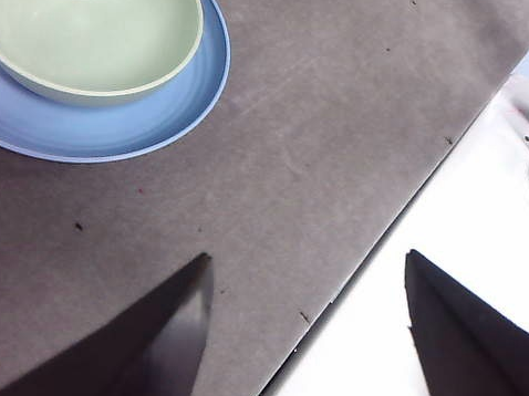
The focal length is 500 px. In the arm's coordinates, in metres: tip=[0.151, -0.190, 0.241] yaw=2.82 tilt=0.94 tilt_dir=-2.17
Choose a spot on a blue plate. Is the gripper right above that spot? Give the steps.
Blue plate: pixel (38, 127)
Spot straight below the gripper: (184, 372)
Error right in the picture ≈ -0.111 m
Error up in the picture ≈ 0.133 m
Picture right, in the arm's axes = (cos(yaw), sin(yaw)) = (cos(2.82), sin(2.82)) = (-0.949, 0.316)
Picture up, in the arm's axes = (-sin(yaw), cos(yaw)) = (-0.316, -0.949)
Move = error right * picture right + error up * picture up = -0.111 * (-0.949, 0.316) + 0.133 * (-0.316, -0.949) = (0.063, -0.161) m
Target = tip + move = (0.151, -0.190) + (0.063, -0.161) = (0.214, -0.351) m
Distance to move = sqrt(0.063^2 + (-0.161)^2) = 0.173 m
Lined up (within 0.02 m)? 0.173 >= 0.02, so no
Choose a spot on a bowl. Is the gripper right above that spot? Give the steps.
Bowl: pixel (79, 3)
Spot straight below the gripper: (184, 372)
Error right in the picture ≈ -0.109 m
Error up in the picture ≈ 0.239 m
Picture right, in the arm's axes = (cos(yaw), sin(yaw)) = (cos(2.82), sin(2.82)) = (-0.949, 0.316)
Picture up, in the arm's axes = (-sin(yaw), cos(yaw)) = (-0.316, -0.949)
Move = error right * picture right + error up * picture up = -0.109 * (-0.949, 0.316) + 0.239 * (-0.316, -0.949) = (0.028, -0.261) m
Target = tip + move = (0.151, -0.190) + (0.028, -0.261) = (0.179, -0.451) m
Distance to move = sqrt(0.028^2 + (-0.261)^2) = 0.262 m
Lined up (within 0.02 m)? 0.262 >= 0.02, so no
